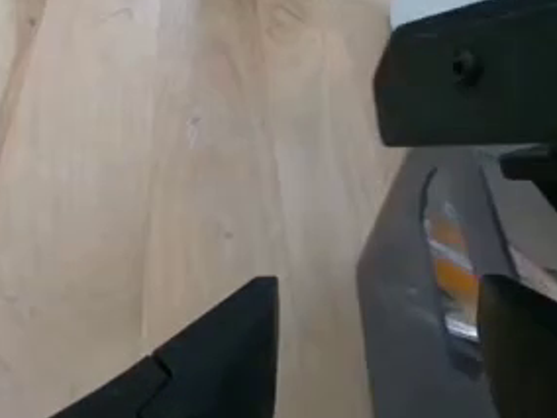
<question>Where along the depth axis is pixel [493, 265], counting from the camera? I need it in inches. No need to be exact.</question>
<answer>6 inches</answer>
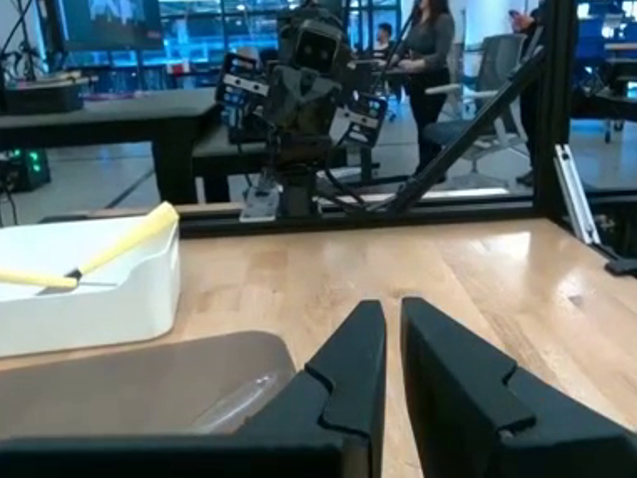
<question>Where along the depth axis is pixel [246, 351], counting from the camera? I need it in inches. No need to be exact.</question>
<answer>18 inches</answer>
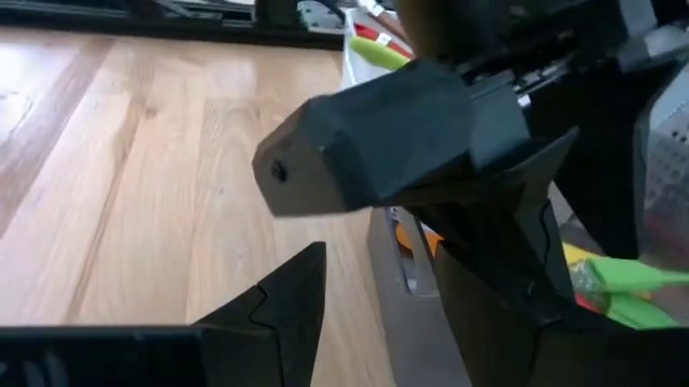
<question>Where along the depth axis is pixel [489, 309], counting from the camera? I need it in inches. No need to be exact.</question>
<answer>3 inches</answer>
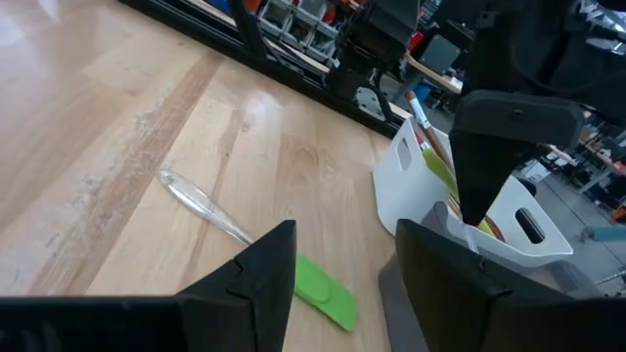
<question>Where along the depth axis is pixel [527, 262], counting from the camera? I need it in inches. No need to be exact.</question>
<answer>13 inches</answer>
